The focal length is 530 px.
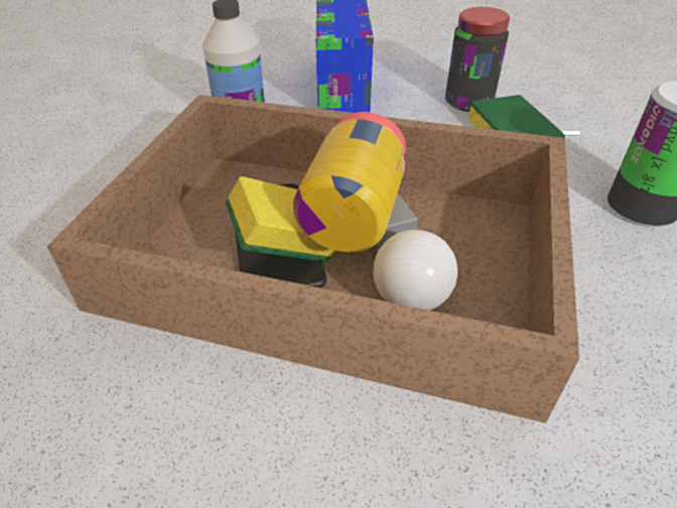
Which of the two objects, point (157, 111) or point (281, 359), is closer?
point (281, 359)

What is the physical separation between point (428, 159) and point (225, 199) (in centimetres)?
21.6

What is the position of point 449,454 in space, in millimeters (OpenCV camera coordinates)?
(74, 133, 354)

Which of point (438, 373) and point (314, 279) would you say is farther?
point (314, 279)

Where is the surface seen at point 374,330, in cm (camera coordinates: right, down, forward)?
(2.4, 5.1, 35.4)

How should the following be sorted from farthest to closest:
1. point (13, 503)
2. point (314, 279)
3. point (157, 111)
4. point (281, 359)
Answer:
point (157, 111) > point (314, 279) > point (281, 359) > point (13, 503)

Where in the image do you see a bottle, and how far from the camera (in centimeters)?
(233,55), 59.7 centimeters

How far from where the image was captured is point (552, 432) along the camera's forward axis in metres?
0.366

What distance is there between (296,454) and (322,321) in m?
0.090

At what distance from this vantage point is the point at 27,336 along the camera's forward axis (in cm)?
42.4

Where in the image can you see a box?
[344, 55]

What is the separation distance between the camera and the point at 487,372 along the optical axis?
0.352 m

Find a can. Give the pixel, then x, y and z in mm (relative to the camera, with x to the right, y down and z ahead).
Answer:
(671, 151), at (287, -88, 469)

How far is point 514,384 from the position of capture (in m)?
0.353

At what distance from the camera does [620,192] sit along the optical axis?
1.721 ft

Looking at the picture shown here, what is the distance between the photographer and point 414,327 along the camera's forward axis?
0.341 m

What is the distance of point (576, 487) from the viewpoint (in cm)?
34.0

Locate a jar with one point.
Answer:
[477, 55]

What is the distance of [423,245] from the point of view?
0.403m

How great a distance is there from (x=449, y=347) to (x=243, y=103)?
0.355m

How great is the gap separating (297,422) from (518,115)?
0.458 metres
